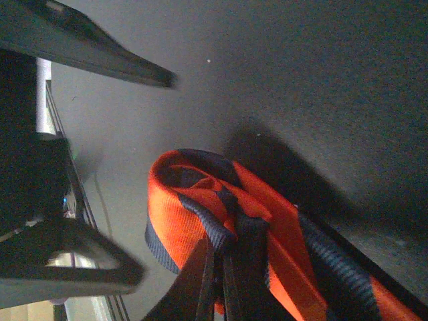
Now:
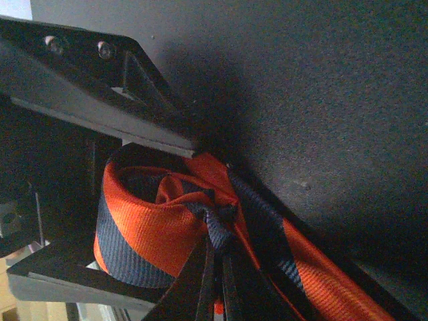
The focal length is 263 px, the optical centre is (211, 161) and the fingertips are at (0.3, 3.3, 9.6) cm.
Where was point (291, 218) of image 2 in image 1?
[381, 277]
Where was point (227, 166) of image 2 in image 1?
[295, 206]
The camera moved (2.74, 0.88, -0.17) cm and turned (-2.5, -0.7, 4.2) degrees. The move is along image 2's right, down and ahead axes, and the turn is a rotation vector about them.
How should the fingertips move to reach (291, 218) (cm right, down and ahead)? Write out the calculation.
Same point in image 1: (381, 277)
Lens distortion: small
With the camera's turn undone = (381, 277) rotated by (2.5, 0.7, -4.2) degrees = (390, 252)
Shift in x = 390 - 291 = 99 px
Pixels from centre = 390 - 211 = 179 px
Depth = (focal length * move right - pixels from centre * move ahead) / shift = (263 * 2.74 - 179 * (-0.17)) / 99 = (720.62 - (-30.43)) / 99 = 751.05 / 99 = 7.6 cm
Right of the camera = (x - centre x) * depth / focal length = (291 - 211) * 7.6 / 263 = 2.3 cm
Down from the camera = (y - centre y) * depth / focal length = (218 - 161) * 7.6 / 263 = 1.6 cm
From the fingertips = (right, down, depth) - fingertips = (2.3, 1.6, 7.6) - (0.3, 3.3, 9.6) = (2.0, -1.7, -2.0) cm
Between the fingers? no
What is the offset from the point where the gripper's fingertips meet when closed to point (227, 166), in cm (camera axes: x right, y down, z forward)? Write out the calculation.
Same point in image 1: (295, 206)
Lens distortion: small
With the camera's turn undone = (295, 206) rotated by (2.5, 0.7, -4.2) degrees = (301, 188)
Shift in x = 301 - 227 = 74 px
Pixels from centre = 301 - 211 = 90 px
Depth = (focal length * move right - pixels from centre * move ahead) / shift = (263 * 2.74 - 90 * (-0.17)) / 74 = (720.62 - (-15.3)) / 74 = 735.92 / 74 = 9.9 cm
Right of the camera = (x - centre x) * depth / focal length = (227 - 211) * 9.9 / 263 = 0.6 cm
Down from the camera = (y - centre y) * depth / focal length = (166 - 161) * 9.9 / 263 = 0.2 cm
From the fingertips = (right, down, depth) - fingertips = (0.6, 0.2, 9.9) - (0.3, 3.3, 9.6) = (0.3, -3.1, 0.3) cm
Between the fingers? no
